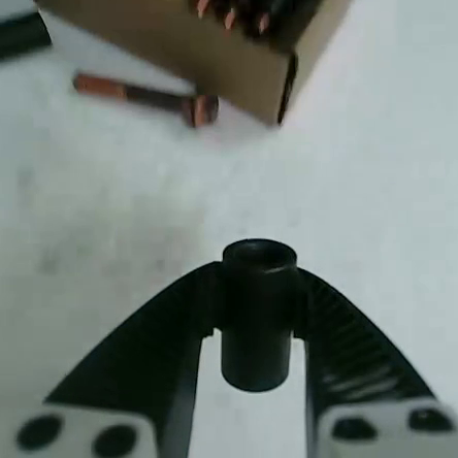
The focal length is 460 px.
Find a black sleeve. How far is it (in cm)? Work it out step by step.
Pixel: (257, 347)
Edges: (262, 391), (266, 241)
Size in pixels = √((266 − 262)² + (391 − 241)²) = 150 px
Physical size ≈ 4.4 cm
Depth = focal length × physical size / size in pixels = 460 × 4.4 / 150 = 13.5 cm
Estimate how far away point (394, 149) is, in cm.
25.1
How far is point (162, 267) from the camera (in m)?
0.216
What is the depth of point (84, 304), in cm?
20.6
